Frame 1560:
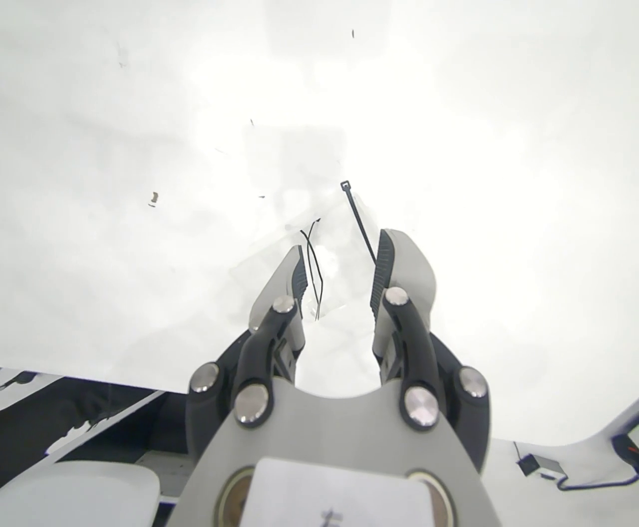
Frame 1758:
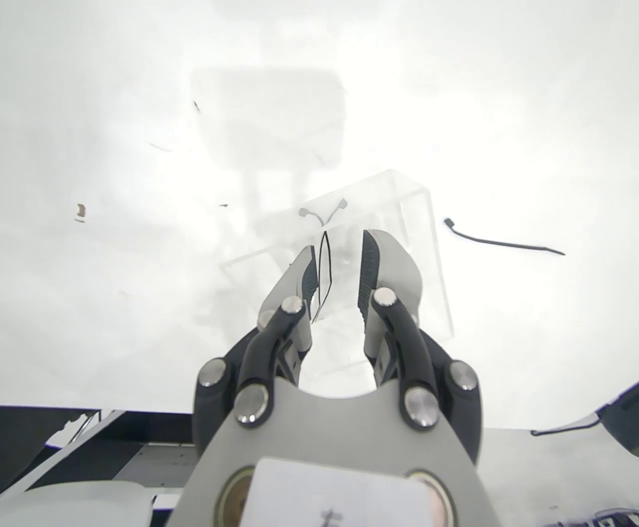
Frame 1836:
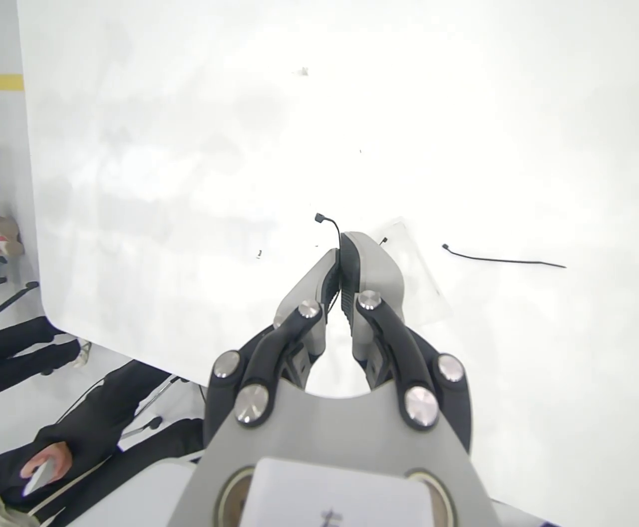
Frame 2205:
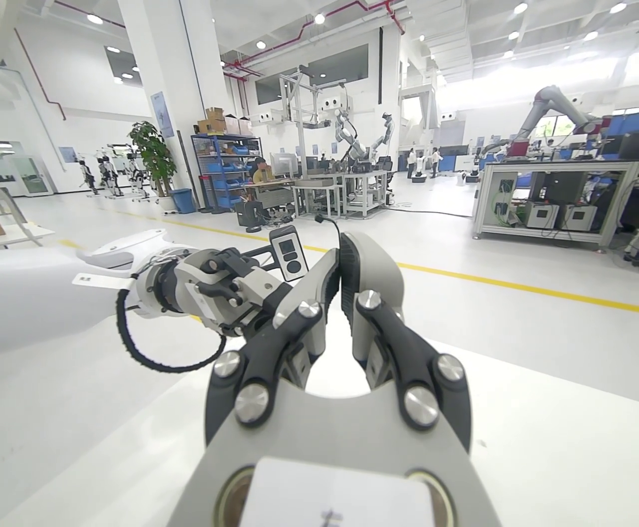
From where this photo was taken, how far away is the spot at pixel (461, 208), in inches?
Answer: 167.5
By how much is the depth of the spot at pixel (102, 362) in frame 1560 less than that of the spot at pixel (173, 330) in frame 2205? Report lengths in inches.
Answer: 53.0
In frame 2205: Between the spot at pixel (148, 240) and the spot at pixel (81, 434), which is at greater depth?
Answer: spot at pixel (81, 434)
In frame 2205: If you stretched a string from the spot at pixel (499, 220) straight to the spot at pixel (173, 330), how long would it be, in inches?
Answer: 140.6
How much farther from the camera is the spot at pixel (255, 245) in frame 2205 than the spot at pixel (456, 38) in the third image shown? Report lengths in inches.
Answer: 111.7
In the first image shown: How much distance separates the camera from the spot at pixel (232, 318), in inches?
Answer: 7.9
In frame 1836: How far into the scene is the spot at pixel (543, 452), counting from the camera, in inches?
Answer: 8.1
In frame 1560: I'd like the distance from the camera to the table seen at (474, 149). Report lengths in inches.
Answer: 6.0
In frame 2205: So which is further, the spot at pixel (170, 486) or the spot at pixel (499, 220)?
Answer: spot at pixel (499, 220)
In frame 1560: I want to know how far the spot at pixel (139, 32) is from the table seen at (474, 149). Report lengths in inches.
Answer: 8.5
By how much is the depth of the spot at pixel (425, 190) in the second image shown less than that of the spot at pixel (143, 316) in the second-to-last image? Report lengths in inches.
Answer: 8.5
